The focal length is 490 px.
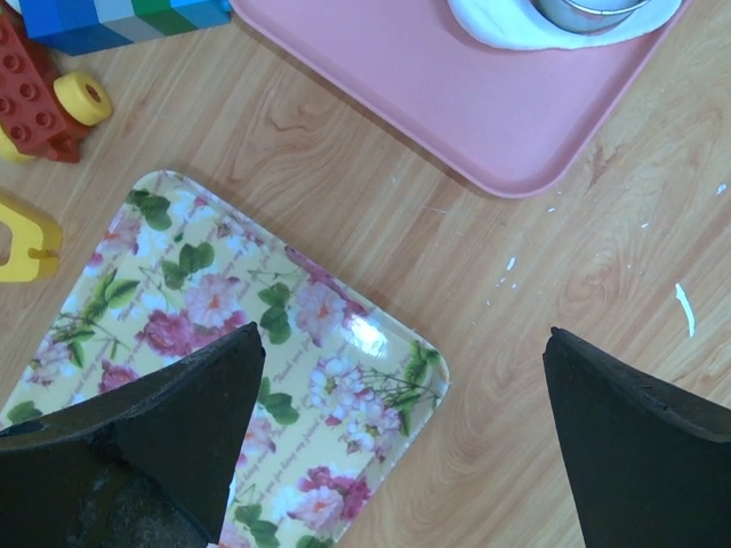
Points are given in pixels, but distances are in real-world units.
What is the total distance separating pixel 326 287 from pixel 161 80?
15.2 cm

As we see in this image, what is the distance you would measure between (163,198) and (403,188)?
0.141m

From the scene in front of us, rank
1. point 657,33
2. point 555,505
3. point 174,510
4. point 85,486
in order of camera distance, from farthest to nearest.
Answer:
point 555,505 > point 657,33 > point 174,510 > point 85,486

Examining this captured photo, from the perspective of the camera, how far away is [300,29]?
27.9cm

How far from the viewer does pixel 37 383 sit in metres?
0.322

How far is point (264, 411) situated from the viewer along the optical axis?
1.011 ft

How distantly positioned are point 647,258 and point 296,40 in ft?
0.772

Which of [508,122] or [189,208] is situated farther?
[189,208]

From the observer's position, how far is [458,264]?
0.941 ft

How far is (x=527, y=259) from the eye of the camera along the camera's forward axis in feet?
0.923

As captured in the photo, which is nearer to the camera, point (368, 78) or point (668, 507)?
point (668, 507)

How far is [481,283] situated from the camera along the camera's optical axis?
0.287m

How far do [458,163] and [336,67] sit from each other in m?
0.087

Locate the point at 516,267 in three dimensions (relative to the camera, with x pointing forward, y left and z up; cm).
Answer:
(28.3, -8.9, 0.4)

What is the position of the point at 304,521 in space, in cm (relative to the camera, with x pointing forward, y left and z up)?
(31.7, 3.9, -15.8)

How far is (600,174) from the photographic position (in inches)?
10.59

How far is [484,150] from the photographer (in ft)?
0.902

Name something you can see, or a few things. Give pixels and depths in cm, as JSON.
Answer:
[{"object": "floral tray", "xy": [291, 354], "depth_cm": 30.2}]
